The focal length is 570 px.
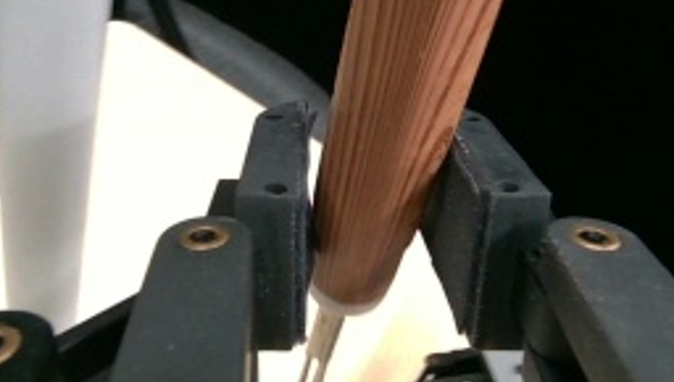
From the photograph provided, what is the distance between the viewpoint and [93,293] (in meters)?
0.404

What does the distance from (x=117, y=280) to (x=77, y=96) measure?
33.8 cm

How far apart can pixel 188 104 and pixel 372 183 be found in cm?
50.4

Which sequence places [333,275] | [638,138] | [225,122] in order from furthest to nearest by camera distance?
[638,138]
[225,122]
[333,275]

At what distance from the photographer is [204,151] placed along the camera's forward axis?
0.531 meters

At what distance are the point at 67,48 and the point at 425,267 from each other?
1.527 feet

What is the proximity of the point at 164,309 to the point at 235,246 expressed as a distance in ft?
0.043

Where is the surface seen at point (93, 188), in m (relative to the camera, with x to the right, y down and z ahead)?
(-0.198, -0.002, 0.459)

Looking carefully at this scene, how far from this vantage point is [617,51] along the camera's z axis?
93.8 cm

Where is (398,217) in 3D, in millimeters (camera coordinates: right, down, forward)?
(10, 4, 97)

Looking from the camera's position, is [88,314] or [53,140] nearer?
[53,140]

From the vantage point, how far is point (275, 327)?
87mm

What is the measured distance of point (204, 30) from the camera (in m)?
1.484

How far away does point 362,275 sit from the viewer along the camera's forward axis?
0.105 metres

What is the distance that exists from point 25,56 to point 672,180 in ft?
3.648

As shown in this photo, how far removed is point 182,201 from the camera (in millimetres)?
484

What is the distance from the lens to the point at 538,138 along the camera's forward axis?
1082mm

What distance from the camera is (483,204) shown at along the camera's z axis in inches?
3.20

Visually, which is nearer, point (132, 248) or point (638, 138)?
point (132, 248)

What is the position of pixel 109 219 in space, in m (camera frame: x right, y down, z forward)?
(-0.178, 0.022, 0.445)

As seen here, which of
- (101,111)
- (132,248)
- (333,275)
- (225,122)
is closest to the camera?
(333,275)

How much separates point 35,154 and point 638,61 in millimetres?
1014

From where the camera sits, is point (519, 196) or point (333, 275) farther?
point (333, 275)
